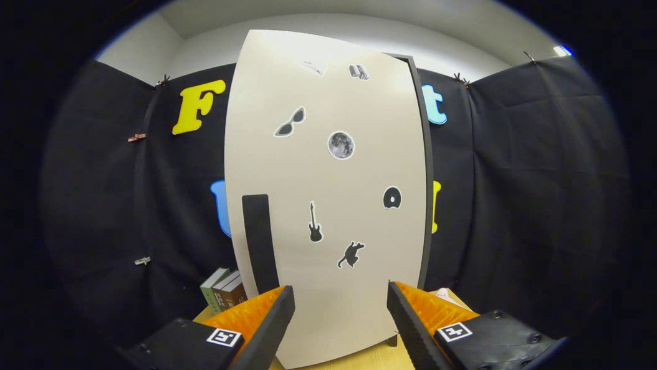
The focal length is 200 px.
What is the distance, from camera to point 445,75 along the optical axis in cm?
102.0

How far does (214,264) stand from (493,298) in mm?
1570

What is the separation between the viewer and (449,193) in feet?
3.31

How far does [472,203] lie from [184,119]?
5.667 feet

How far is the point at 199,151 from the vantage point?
856 mm

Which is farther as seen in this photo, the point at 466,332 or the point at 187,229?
the point at 187,229

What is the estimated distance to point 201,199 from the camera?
85.3 centimetres

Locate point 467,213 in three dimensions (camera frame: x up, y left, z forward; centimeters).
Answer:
(-17.5, -82.8, 101.1)

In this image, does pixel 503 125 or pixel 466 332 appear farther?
pixel 503 125

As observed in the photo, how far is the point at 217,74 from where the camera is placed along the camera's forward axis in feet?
2.85

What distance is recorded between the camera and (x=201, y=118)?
0.86 m

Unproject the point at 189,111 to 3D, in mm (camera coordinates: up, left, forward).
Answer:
(474, 751, 846)

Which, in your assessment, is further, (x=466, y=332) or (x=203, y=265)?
(x=203, y=265)

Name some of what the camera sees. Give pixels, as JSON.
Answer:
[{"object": "stickered cabinet door", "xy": [333, 188]}]

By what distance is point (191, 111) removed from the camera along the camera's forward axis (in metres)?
0.85

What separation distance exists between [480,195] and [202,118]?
1611mm

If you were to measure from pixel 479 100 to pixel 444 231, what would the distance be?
997 mm

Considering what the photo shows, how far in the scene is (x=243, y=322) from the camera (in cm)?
8.2
